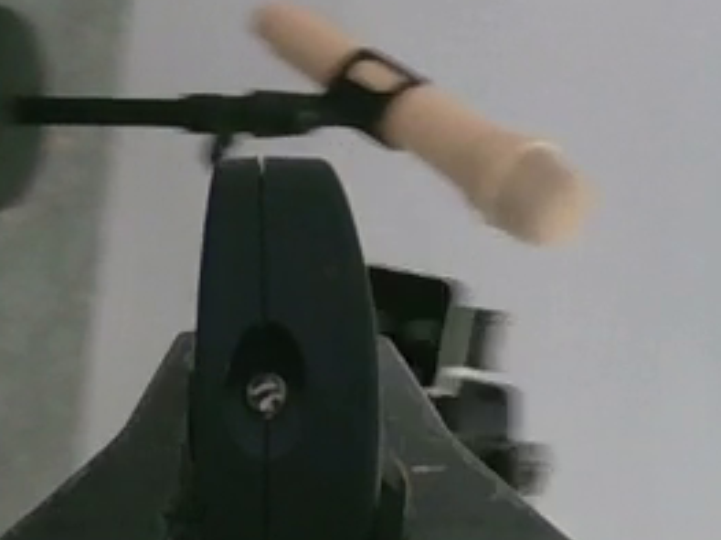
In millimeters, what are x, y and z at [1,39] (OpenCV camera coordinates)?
(-199, -127, 637)

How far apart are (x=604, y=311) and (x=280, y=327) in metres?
0.81

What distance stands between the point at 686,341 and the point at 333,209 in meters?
0.81

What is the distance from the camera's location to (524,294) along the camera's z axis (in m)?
0.88

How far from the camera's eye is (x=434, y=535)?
0.09 meters

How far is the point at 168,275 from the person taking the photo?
895 mm

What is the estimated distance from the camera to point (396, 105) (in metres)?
0.61

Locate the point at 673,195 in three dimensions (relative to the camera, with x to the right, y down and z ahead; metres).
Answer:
(0.228, -0.055, 0.879)

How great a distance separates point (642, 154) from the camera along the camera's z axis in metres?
0.88

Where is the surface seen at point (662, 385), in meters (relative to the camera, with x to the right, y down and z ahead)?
(0.216, 0.082, 0.869)

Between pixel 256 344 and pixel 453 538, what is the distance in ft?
0.07

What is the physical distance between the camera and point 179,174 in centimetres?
90.3

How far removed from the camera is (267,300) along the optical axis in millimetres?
89

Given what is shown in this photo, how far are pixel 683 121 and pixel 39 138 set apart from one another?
472 mm

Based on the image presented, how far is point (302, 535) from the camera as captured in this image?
0.09 meters

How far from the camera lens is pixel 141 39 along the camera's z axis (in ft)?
3.03
